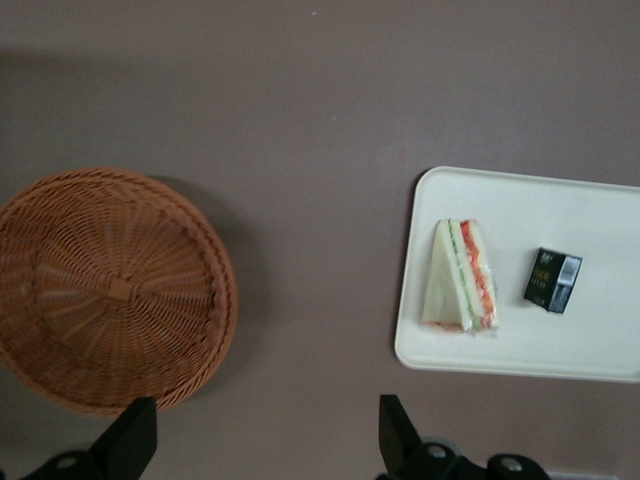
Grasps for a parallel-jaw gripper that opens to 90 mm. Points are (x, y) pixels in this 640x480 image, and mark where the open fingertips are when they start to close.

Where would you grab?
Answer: [[538, 310], [562, 247]]

